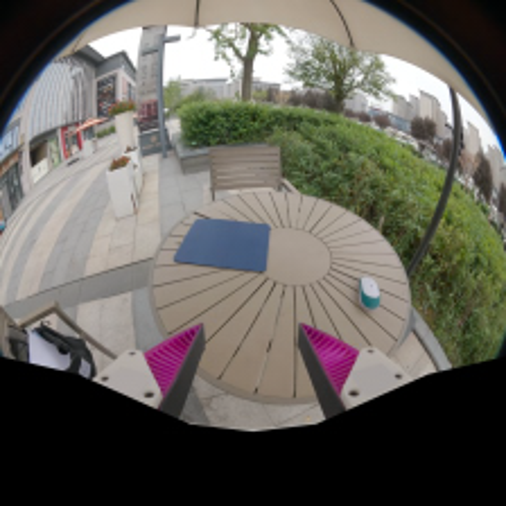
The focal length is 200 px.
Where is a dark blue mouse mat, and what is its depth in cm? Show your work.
Pixel: (224, 245)
Edge pixels: (183, 239), (266, 248)
Size in the image = sqrt((266 - 183)^2 + (248 - 239)^2) = 83 px
True size: about 25.5 cm
Distance = focal length * true size / size in the image = 200 * 25.5 / 83 = 61.4 cm
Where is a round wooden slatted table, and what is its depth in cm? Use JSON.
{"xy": [283, 294], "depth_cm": 46.4}
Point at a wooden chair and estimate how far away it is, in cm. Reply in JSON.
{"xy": [247, 168], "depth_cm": 120.7}
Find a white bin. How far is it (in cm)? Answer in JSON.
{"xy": [123, 184], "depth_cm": 179.8}
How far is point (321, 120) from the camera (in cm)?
314.7
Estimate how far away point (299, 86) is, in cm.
406.9
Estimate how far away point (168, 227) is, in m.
1.843
